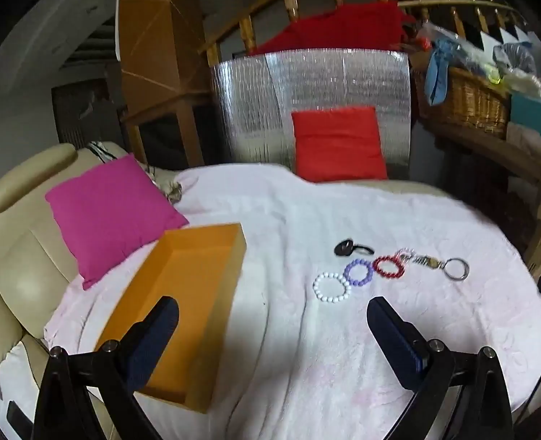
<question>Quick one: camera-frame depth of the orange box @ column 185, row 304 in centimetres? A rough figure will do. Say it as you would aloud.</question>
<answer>thirty-six centimetres</answer>
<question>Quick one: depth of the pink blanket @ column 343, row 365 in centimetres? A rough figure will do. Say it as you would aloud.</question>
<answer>twenty-three centimetres</answer>
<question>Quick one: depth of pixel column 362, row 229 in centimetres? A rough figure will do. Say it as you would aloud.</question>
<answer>forty-nine centimetres</answer>
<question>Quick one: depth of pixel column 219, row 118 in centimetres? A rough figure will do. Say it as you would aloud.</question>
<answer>one hundred nine centimetres</answer>
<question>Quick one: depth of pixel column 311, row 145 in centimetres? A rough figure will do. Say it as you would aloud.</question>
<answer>ninety-three centimetres</answer>
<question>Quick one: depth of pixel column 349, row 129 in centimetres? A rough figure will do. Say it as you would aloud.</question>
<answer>ninety centimetres</answer>
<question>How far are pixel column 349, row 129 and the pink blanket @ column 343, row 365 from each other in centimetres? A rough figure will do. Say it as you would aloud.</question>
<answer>ninety-three centimetres</answer>
